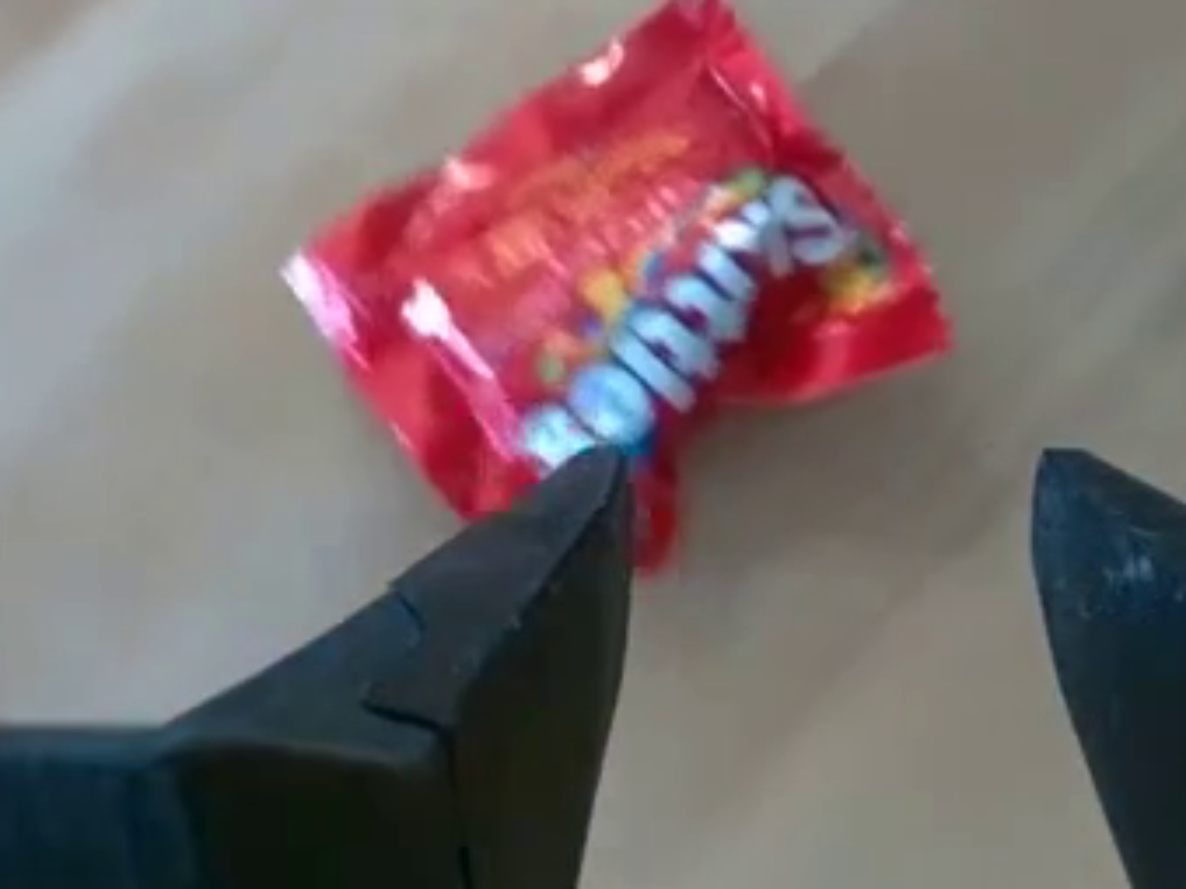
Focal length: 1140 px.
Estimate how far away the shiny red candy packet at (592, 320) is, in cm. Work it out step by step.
Actual size ≈ 7.6 cm
Edge pixels: (412, 457), (828, 142)
Apparent size = √((828 - 412)² + (457 - 142)²) = 522 px
Depth = focal length × actual size / apparent size = 1140 × 7.6 / 522 = 16.6 cm
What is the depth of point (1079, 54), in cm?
18.8
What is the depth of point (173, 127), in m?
0.179
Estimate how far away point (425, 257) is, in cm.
17.0
